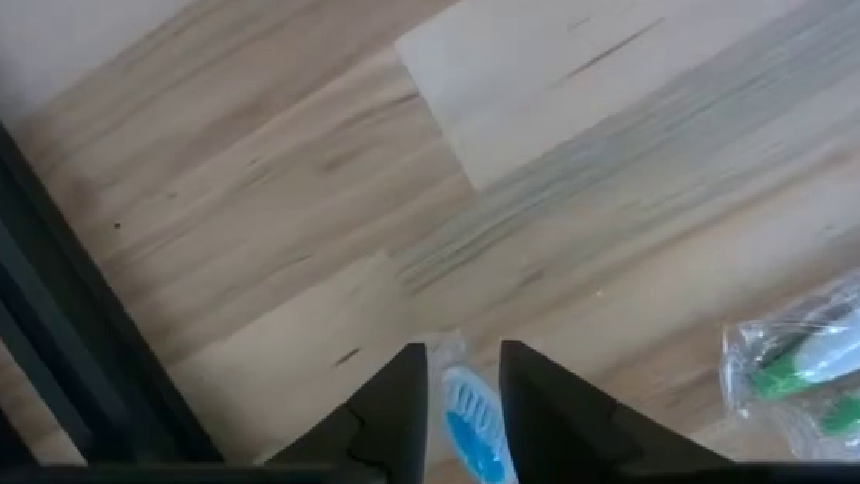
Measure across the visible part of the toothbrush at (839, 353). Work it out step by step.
Actual size: about 1.3 cm
Edge pixels: (828, 326), (847, 373)
Size in pixels = sqrt((847 - 828)^2 + (373 - 326)^2) = 51 px
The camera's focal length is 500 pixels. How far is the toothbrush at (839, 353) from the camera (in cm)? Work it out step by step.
Depth = focal length * actual size / size in pixels = 500 * 1.3 / 51 = 12.7 cm
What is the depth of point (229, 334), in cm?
13.6
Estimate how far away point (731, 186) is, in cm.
12.1
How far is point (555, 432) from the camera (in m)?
0.073
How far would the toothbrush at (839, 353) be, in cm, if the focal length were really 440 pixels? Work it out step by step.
Depth = focal length * actual size / size in pixels = 440 * 1.3 / 51 = 11.2 cm
